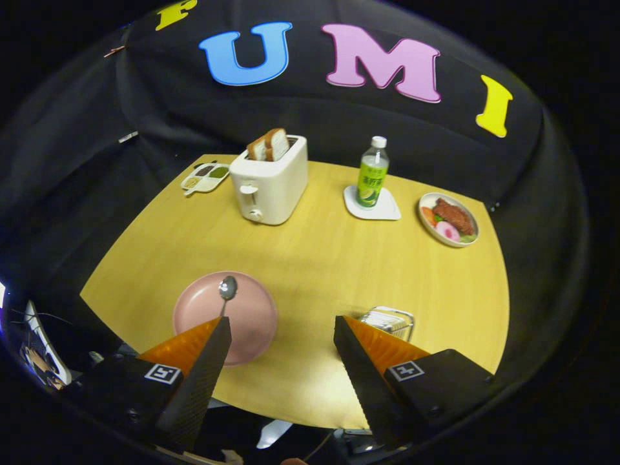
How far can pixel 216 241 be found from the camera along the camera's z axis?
1.501ft

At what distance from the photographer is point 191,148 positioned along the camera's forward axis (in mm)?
837

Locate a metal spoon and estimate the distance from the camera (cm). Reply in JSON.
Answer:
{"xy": [227, 289], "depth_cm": 35.8}

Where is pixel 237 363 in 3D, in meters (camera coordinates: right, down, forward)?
(-0.105, 0.230, 0.251)

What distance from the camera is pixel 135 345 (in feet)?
0.822

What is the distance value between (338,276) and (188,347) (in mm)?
335

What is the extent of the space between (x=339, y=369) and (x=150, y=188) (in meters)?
1.235

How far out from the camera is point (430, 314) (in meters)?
0.329

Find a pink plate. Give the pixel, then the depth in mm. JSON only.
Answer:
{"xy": [247, 310], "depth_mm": 336}

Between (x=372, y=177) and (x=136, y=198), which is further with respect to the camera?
(x=136, y=198)

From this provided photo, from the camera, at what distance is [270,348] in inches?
11.43

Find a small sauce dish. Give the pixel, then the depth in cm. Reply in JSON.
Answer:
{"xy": [205, 177], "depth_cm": 65.4}

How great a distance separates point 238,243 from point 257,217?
8.1cm

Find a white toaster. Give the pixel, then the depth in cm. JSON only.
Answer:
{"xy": [270, 182], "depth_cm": 39.3}

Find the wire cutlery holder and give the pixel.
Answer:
[390, 320]

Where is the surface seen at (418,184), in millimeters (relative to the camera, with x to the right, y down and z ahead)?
(381, -192, 650)

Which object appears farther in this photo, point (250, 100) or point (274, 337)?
point (250, 100)

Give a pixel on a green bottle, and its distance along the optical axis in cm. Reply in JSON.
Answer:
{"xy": [372, 173], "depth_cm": 44.1}

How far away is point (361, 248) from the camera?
0.450 metres

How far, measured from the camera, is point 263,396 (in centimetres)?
22.7

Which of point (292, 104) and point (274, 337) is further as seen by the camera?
point (292, 104)

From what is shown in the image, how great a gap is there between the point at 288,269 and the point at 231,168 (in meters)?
0.265

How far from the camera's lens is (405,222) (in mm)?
514
